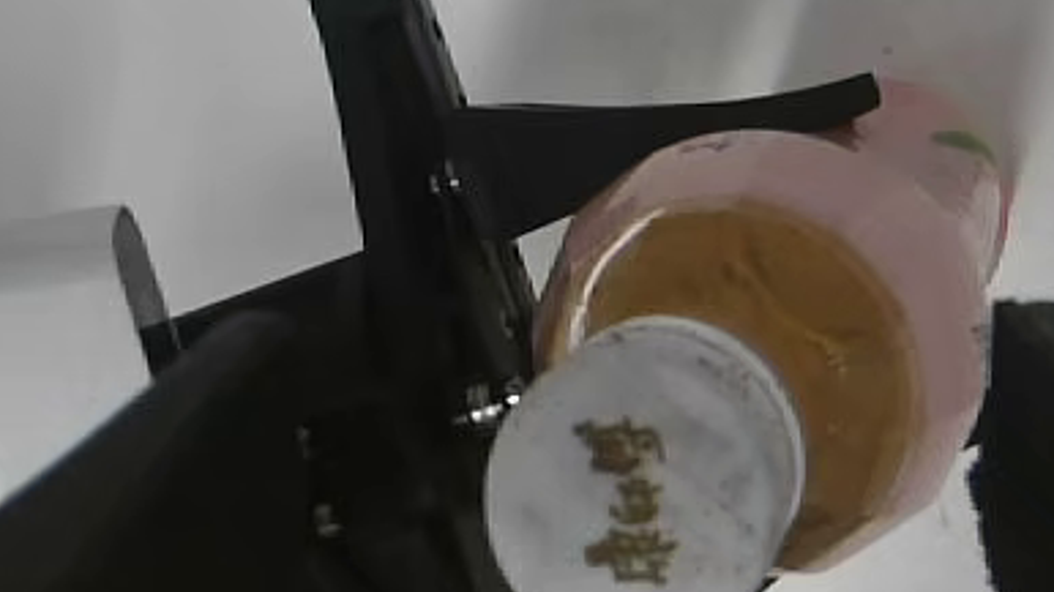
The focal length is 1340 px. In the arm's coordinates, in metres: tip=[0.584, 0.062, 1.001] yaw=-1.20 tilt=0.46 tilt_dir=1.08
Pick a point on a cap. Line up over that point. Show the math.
Cap: at (640, 484)
Where the gripper would land: (671, 381)
Error right in the image ≈ -0.003 m
Error up in the image ≈ -0.010 m
Image right, in the arm's axes = (cos(yaw), sin(yaw)) = (cos(-1.20), sin(-1.20)) = (0.362, -0.932)
Image up, in the arm's axes = (-sin(yaw), cos(yaw)) = (0.932, 0.362)
Move = error right * image right + error up * image up = -0.003 * (0.362, -0.932) + (-0.010) * (0.932, 0.362) = (-0.010, -0.001) m
New position = tip + move = (0.584, 0.062) + (-0.010, -0.001) = (0.574, 0.061) m
Length of the move = sqrt((-0.010)^2 + (-0.001)^2) = 0.010 m
Lined up already (within 0.02 m)? 0.010 < 0.02, so yes
